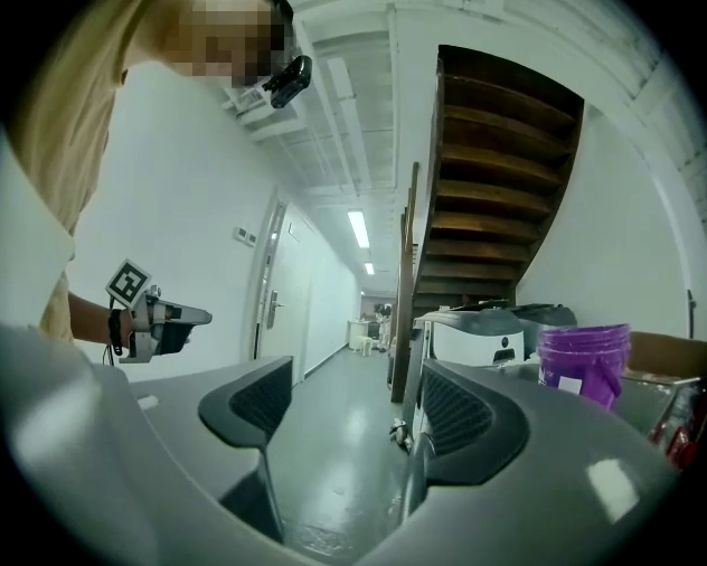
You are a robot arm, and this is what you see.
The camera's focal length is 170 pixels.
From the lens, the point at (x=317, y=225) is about 2342 millimeters away.
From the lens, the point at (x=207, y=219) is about 804 millimeters away.
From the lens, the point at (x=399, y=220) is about 2335 millimeters away.
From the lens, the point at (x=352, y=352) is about 3985 millimeters away.
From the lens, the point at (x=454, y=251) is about 1414 millimeters away.
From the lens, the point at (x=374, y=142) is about 1314 millimeters away.
